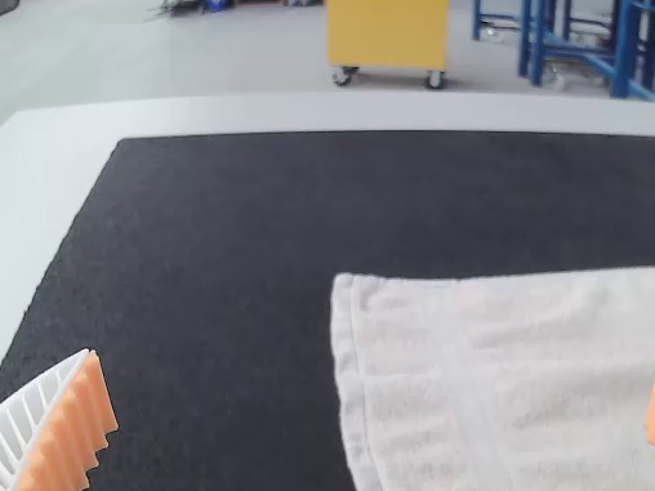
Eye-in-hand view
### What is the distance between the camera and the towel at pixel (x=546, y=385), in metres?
~0.430 m

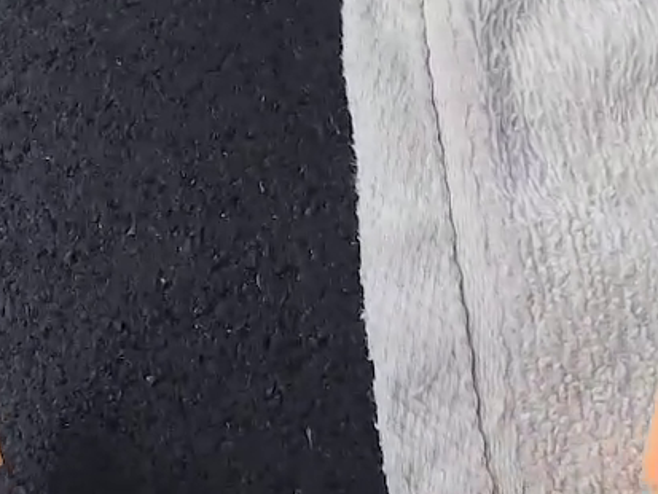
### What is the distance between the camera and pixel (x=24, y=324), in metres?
~0.123 m

